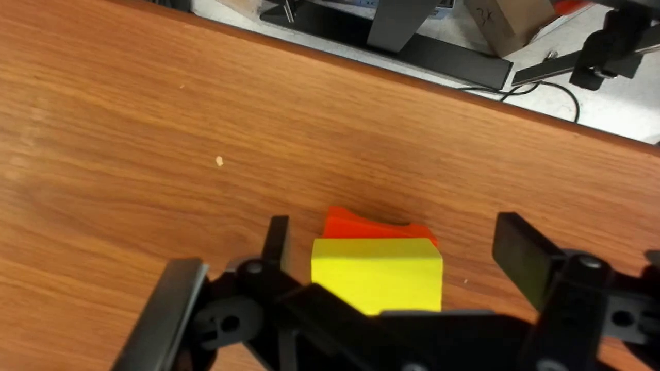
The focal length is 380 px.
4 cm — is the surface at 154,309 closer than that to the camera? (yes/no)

No

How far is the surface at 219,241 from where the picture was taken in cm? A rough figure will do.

23

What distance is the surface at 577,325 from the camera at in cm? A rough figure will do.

8

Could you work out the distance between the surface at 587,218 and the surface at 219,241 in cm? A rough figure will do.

22

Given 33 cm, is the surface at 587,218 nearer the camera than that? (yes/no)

Yes

